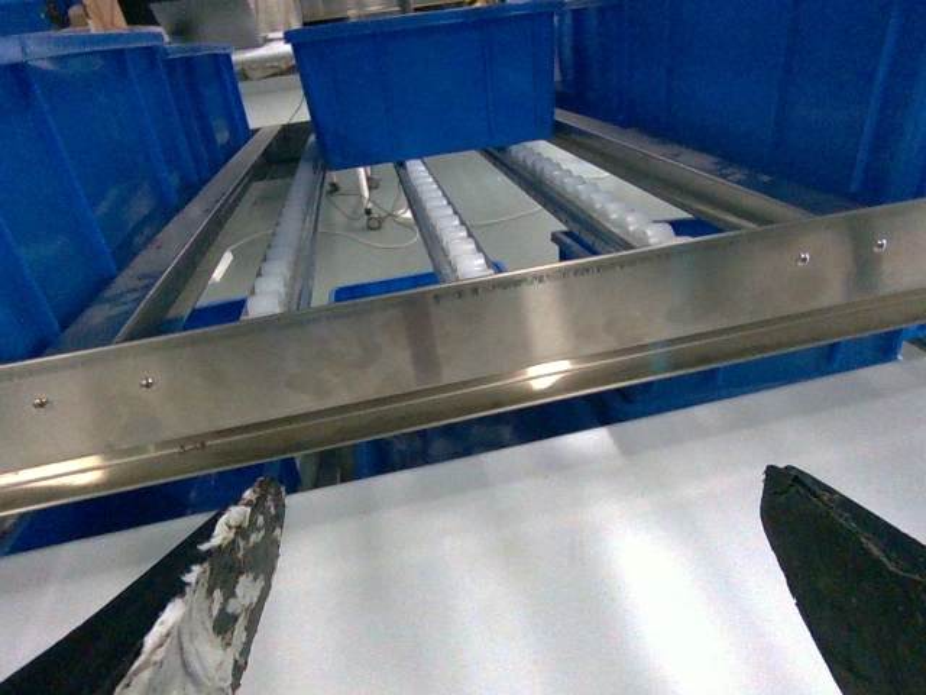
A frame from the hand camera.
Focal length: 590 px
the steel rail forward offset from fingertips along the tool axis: 23.4 cm.
